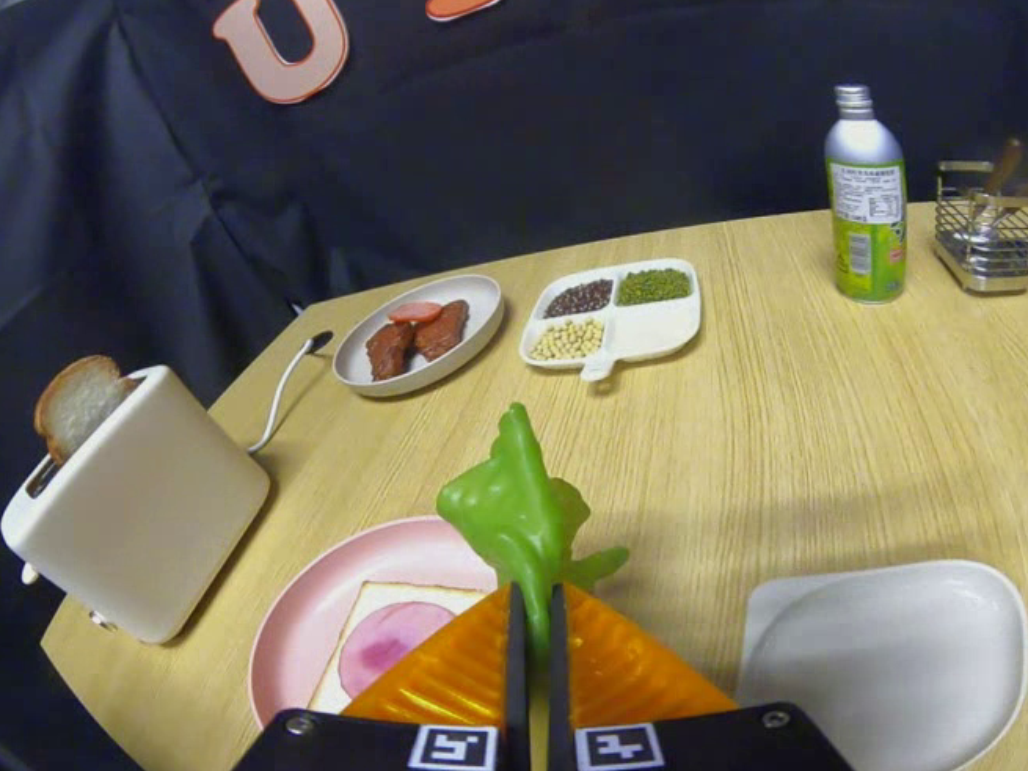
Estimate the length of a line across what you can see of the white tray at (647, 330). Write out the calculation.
Actual span ~ 16.0 cm
Edge pixels: (519, 340), (701, 303)
Apparent span = sqrt((701 - 519)**2 + (340 - 303)**2) = 186 px
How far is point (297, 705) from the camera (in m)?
0.203
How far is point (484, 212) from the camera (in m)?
0.761
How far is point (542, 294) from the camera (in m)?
0.504
